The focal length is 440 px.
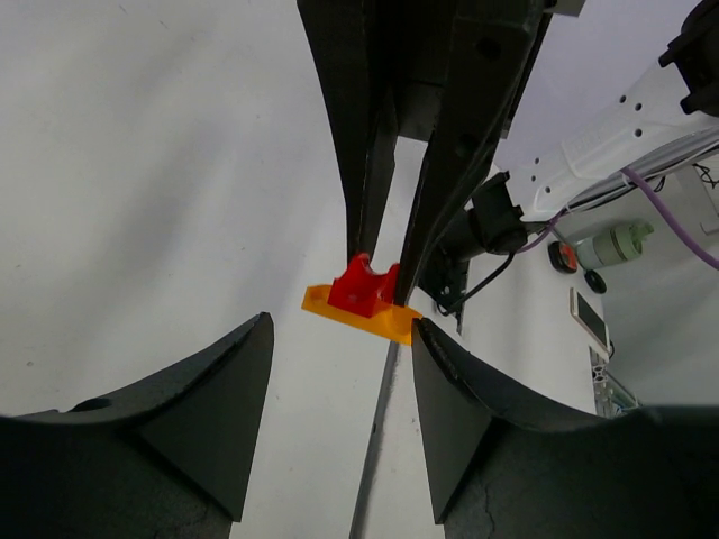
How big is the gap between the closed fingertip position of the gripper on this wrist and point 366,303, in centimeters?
2.2

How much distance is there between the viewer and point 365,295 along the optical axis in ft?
0.554

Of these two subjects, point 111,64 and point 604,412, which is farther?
point 604,412

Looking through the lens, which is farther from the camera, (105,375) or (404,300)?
(105,375)

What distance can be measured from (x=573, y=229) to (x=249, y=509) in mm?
959

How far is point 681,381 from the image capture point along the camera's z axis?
1384 mm

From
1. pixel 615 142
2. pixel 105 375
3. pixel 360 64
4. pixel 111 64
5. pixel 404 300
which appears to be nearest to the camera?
pixel 360 64

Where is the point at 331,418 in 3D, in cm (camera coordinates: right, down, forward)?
(-2.4, 13.4, 40.4)

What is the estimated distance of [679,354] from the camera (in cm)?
130.3

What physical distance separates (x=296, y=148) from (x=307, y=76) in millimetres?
125

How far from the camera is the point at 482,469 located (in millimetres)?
67

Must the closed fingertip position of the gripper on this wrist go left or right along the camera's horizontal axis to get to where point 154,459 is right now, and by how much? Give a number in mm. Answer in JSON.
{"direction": "left", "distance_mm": 26}

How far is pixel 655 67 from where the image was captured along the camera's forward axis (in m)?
0.363

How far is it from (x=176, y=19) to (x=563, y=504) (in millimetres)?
530

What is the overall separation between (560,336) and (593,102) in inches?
16.06

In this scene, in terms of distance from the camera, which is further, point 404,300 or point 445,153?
point 404,300

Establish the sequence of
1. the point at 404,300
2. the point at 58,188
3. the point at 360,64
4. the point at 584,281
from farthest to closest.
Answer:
1. the point at 584,281
2. the point at 58,188
3. the point at 404,300
4. the point at 360,64

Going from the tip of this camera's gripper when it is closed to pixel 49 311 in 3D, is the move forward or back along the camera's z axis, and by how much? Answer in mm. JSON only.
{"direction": "forward", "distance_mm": 134}

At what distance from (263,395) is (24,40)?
0.366 metres

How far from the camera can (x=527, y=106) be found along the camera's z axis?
0.734 meters

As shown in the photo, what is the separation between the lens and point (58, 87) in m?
0.337

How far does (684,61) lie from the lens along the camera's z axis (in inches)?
13.55

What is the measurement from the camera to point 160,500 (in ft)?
0.229

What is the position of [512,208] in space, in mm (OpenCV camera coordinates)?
(179, -74, 507)

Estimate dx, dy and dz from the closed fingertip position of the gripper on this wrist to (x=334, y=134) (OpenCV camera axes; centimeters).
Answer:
(-0.2, -6.6, 0.4)

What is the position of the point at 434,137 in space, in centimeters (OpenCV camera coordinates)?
(2.5, -4.4, 14.3)

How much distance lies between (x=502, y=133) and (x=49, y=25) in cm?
38.1
